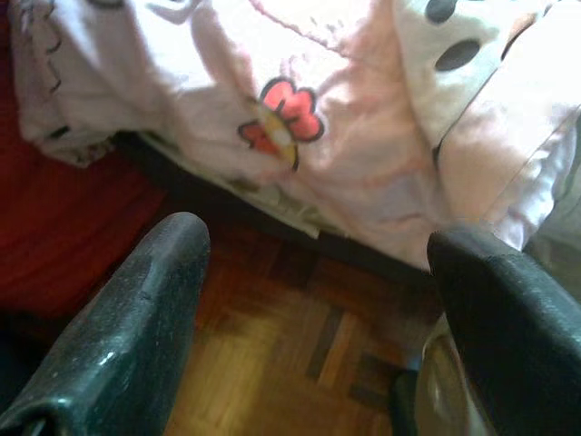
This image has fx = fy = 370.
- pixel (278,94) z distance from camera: 28 cm
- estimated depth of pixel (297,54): 28 cm
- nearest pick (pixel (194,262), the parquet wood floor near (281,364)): Pixel (194,262)
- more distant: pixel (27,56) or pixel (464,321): Pixel (27,56)
